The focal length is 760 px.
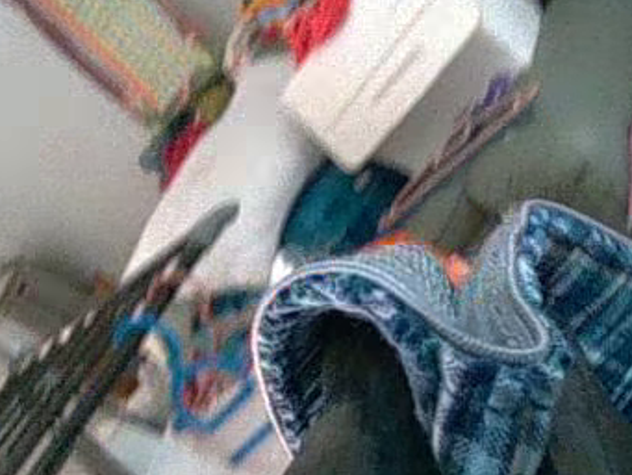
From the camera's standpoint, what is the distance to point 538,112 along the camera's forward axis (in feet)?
3.317

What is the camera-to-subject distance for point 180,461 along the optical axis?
80.8 cm

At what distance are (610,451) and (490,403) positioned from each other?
12 mm

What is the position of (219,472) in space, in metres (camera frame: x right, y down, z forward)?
(-0.101, 0.249, 0.801)

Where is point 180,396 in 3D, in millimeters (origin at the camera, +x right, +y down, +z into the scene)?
(-140, 167, 806)

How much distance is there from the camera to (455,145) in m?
1.184

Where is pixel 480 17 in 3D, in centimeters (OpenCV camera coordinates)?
(24.8, -32.8, 112.1)

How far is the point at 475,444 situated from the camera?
6.0 centimetres

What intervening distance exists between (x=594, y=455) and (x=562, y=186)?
0.974 meters

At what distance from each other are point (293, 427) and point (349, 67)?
1202 mm

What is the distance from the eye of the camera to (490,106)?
1.153m

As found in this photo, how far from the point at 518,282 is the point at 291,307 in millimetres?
25

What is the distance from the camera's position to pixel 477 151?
1.092 meters

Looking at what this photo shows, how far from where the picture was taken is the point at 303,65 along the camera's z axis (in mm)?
1307

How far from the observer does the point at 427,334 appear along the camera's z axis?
6.5 centimetres

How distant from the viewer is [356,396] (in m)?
0.068
